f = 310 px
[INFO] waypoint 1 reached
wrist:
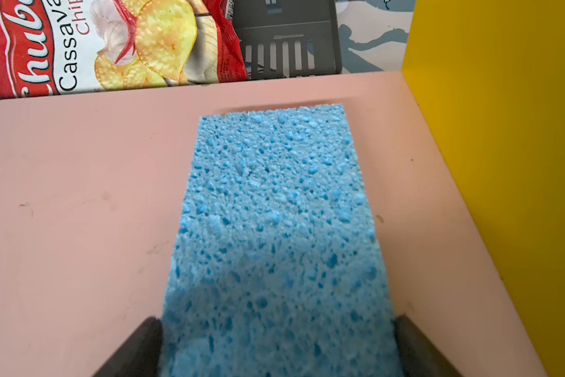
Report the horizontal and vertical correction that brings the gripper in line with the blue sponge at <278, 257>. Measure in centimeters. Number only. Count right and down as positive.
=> [+0.1, -1.3]
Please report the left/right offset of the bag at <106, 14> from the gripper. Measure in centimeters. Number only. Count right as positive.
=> -15.3
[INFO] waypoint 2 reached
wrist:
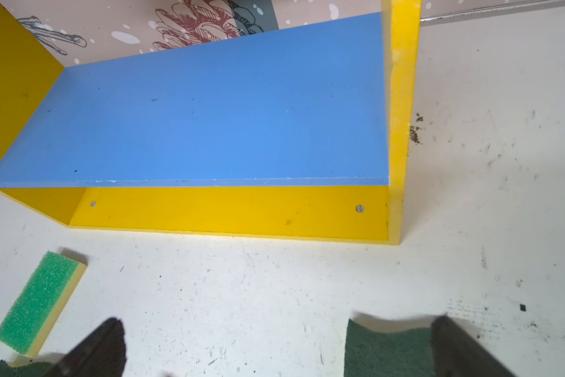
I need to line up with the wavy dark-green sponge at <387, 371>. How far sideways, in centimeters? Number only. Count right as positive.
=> +9.9
